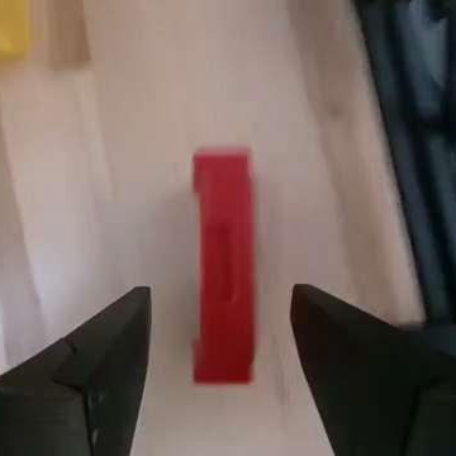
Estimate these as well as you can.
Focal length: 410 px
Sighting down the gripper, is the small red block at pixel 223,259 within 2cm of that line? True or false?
True

